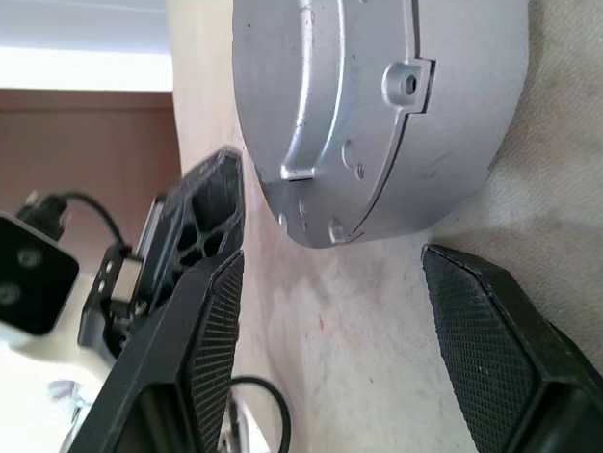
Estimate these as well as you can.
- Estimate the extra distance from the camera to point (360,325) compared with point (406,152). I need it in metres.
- 0.067 m
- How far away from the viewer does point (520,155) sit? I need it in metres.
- 0.076 m
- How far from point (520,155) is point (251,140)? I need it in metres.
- 0.067 m
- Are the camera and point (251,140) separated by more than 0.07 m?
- yep
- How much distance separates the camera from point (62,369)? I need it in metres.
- 0.130 m
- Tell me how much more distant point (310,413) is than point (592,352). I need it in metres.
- 0.116 m
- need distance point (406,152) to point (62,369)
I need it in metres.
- 0.136 m
